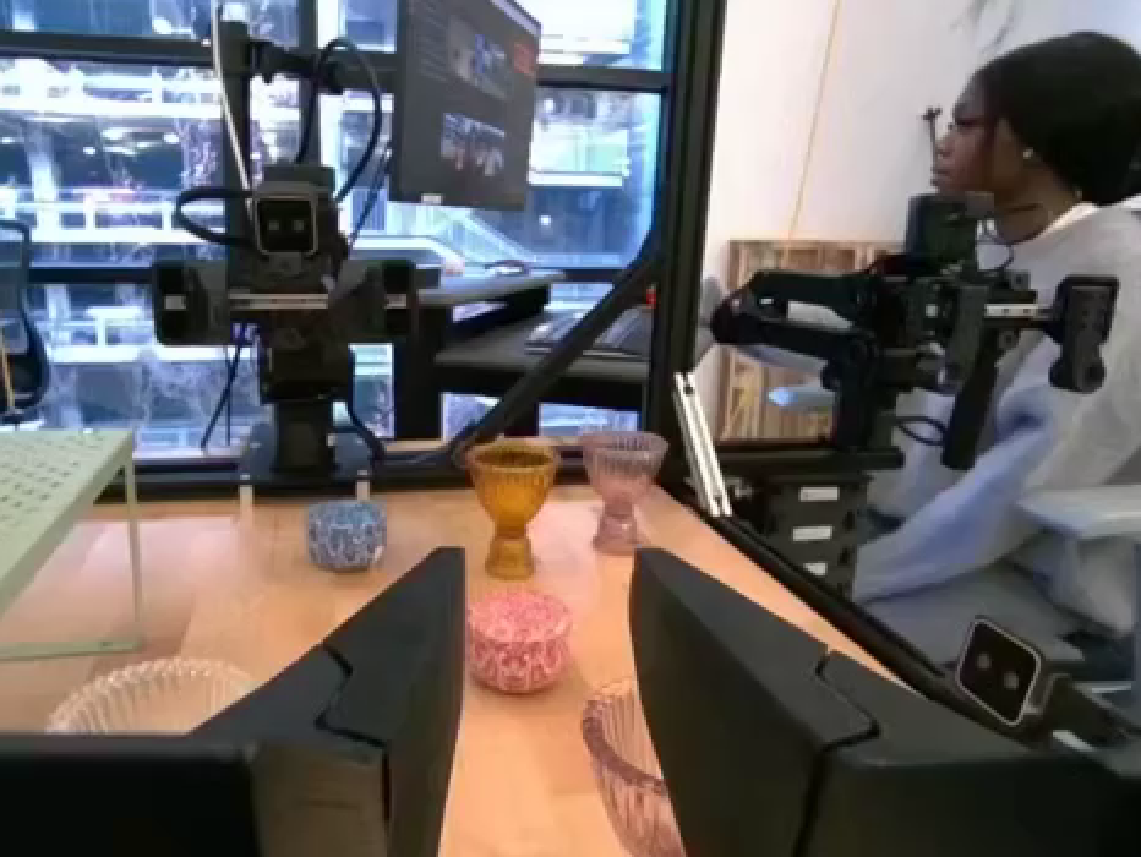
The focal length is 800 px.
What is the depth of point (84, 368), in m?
3.243
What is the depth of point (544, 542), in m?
0.668
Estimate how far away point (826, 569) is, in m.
0.888
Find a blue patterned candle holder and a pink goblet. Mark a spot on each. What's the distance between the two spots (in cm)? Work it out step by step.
Blue patterned candle holder: pixel (348, 525), depth ≈ 59.7 cm
Pink goblet: pixel (625, 456), depth ≈ 63.6 cm
Gap across the image ≈ 22.1 cm
Depth gap = 63.6 - 59.7 = 3.9 cm
Distance = √(gap across the image² + depth gap²) = √(22.1² + 3.9²) = 22.4 cm
